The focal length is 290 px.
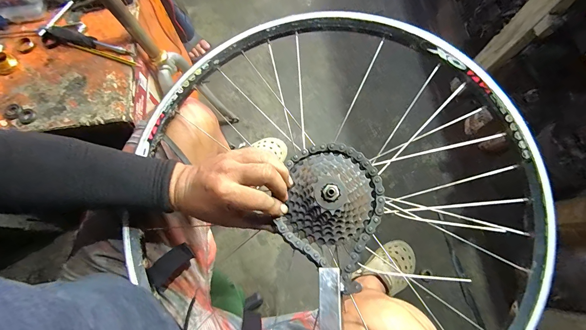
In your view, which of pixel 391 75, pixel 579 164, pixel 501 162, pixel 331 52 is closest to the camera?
pixel 579 164

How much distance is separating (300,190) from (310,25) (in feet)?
0.862

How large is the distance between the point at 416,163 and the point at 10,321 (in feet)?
3.457

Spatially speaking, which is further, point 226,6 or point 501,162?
point 226,6

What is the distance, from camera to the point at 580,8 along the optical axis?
66.7 cm

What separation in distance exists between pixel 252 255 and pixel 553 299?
791 millimetres

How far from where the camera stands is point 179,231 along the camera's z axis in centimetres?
46.2

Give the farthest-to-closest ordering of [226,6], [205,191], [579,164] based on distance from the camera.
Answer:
[226,6], [579,164], [205,191]

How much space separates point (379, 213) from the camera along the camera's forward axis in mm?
351

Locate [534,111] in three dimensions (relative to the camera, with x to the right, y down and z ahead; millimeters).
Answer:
(663, -146, 790)

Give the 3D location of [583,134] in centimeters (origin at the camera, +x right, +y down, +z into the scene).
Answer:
(66.5, -7.1, 65.8)

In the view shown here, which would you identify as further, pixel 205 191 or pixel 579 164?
pixel 579 164

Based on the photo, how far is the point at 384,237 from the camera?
947 mm

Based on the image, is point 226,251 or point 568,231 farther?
point 226,251

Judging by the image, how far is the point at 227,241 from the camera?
2.958 feet

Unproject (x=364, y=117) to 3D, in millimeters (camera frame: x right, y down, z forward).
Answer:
(293, -194, 1172)

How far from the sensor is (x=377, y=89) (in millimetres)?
1128

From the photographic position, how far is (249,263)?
90.8 cm

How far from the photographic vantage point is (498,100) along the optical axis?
1.319 ft

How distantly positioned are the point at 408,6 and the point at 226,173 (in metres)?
1.358

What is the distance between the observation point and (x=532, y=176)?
1.245ft

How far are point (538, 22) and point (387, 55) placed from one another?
446 millimetres

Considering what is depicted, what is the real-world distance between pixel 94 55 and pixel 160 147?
0.320 metres
